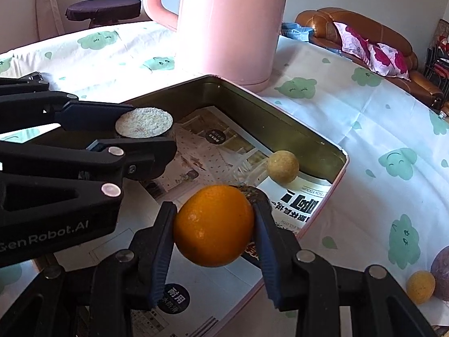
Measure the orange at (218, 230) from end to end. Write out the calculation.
Actual span: about 3.3 cm
Edges: (188, 199), (241, 253)
Span in pixels = sqrt((241 - 188)^2 + (253 - 199)^2) = 76 px
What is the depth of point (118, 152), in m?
0.103
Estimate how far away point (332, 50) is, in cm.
137.7
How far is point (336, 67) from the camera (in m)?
0.328
